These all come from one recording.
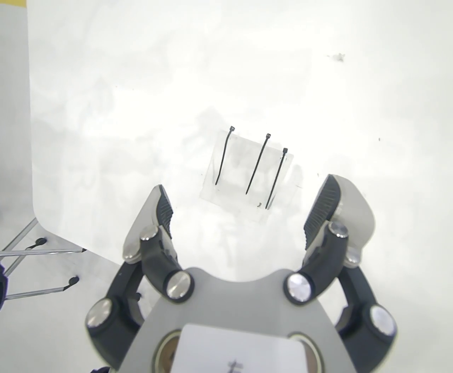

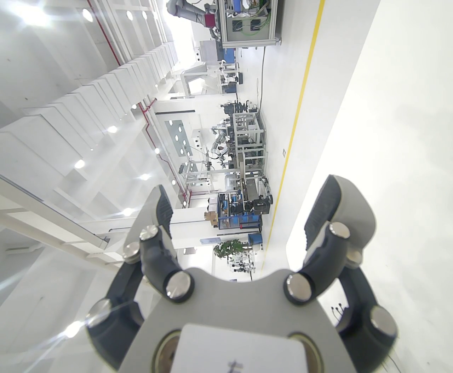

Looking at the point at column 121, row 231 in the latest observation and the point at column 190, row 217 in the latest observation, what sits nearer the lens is the point at column 121, row 231 in the latest observation.
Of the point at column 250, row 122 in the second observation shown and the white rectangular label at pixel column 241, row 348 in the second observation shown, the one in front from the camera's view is the white rectangular label at pixel column 241, row 348 in the second observation shown.
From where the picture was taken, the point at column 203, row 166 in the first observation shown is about 24.4 centimeters away.
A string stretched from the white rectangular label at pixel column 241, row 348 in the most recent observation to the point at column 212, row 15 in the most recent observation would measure 367.9 centimeters.
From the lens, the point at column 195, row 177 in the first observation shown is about 24.9 centimeters away.
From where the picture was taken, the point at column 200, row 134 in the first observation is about 23.7 centimeters away.
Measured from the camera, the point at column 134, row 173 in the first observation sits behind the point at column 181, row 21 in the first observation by 5.3 centimeters.
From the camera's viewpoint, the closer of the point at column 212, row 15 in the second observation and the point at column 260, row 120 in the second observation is the point at column 212, row 15 in the second observation.
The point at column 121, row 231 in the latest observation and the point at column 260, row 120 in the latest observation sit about 442.7 centimeters from each other.
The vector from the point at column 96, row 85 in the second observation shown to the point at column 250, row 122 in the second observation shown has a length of 321.5 centimeters.
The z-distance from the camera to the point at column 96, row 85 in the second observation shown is 259.2 centimeters.
